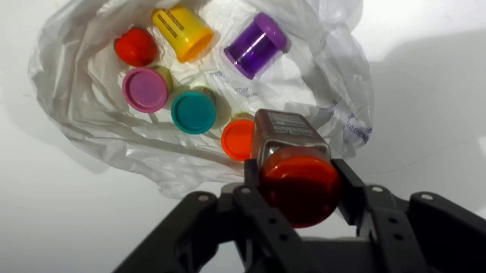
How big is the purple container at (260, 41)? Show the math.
Actual span ≈ 5.9 cm
Edge pixels: (235, 66), (276, 25)
Span in the image = √((276 − 235)² + (66 − 25)²) = 58 px
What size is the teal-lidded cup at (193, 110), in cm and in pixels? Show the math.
Actual span ≈ 5.3 cm
Edge pixels: (193, 88), (193, 134)
Span in the image = 134 − 88 = 46 px
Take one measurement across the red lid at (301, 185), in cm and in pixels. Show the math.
Actual span ≈ 4.3 cm
Edge pixels: (276, 152), (325, 218)
Span in the image = √((325 − 276)² + (218 − 152)²) = 82 px
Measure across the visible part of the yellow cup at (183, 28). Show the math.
Actual span ≈ 4.1 cm
Edge pixels: (166, 39), (199, 18)
Span in the image = √((199 − 166)² + (39 − 18)²) = 39 px
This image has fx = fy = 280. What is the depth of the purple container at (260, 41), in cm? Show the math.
Distance from the camera = focal length × actual span ÷ span in the image = 280 × 5.9 ÷ 58 = 28.5 cm
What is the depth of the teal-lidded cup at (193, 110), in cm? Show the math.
Distance from the camera = focal length × actual span ÷ span in the image = 280 × 5.3 ÷ 46 = 32.3 cm
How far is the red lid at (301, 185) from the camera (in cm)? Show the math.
Distance from the camera = focal length × actual span ÷ span in the image = 280 × 4.3 ÷ 82 = 14.7 cm
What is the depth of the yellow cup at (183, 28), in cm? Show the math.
Distance from the camera = focal length × actual span ÷ span in the image = 280 × 4.1 ÷ 39 = 29.4 cm
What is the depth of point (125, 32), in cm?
29.8
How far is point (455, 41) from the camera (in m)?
0.316
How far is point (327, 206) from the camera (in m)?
0.144
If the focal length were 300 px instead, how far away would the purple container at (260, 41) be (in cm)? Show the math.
Distance from the camera = focal length × actual span ÷ span in the image = 300 × 5.9 ÷ 58 = 30.5 cm
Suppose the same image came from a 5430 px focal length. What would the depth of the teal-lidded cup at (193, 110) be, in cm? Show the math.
Distance from the camera = focal length × actual span ÷ span in the image = 5430 × 5.3 ÷ 46 = 625.6 cm
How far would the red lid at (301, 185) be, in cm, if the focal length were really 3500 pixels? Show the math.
Distance from the camera = focal length × actual span ÷ span in the image = 3500 × 4.3 ÷ 82 = 183.5 cm
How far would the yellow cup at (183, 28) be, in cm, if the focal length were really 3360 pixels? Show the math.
Distance from the camera = focal length × actual span ÷ span in the image = 3360 × 4.1 ÷ 39 = 353.2 cm
